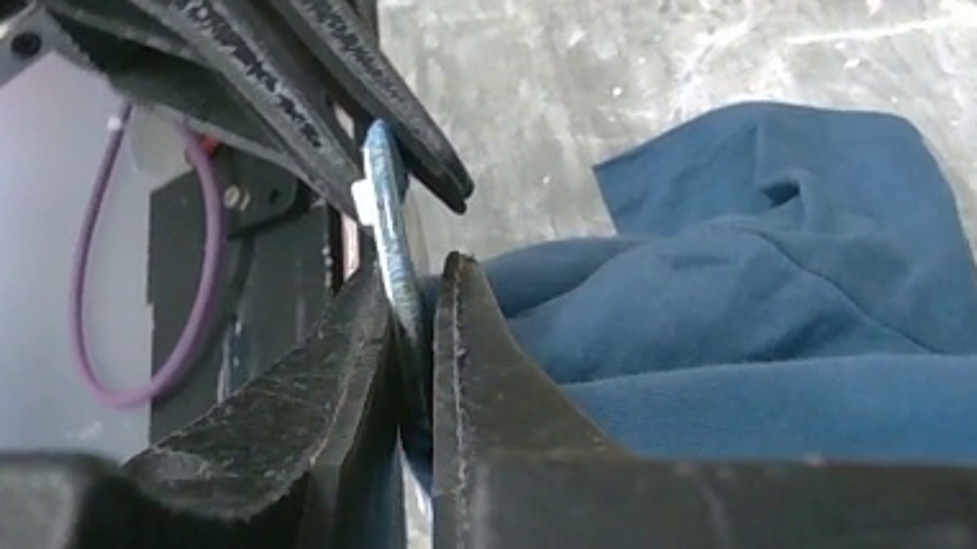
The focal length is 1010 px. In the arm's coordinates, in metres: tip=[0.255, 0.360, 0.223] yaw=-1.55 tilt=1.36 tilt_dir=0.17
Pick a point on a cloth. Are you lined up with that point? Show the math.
Cloth: pixel (783, 306)
Going straight down, the gripper lands at: (791, 432)
Offset right in the picture ≈ -0.001 m
Offset up in the picture ≈ 0.037 m
Picture right, in the arm's axes = (cos(yaw), sin(yaw)) = (cos(-1.55), sin(-1.55)) = (0.021, -1.000)
Picture up, in the arm's axes = (-sin(yaw), cos(yaw)) = (1.000, 0.021)
Move = offset right × picture right + offset up × picture up = -0.001 × (0.021, -1.000) + 0.037 × (1.000, 0.021) = (0.037, 0.002) m
Target = tip + move = (0.255, 0.360) + (0.037, 0.002) = (0.292, 0.362) m
Length of the move = √(0.037² + 0.002²) = 0.037 m
Lined up (within 0.02 m)? 0.037 ≥ 0.02, so no
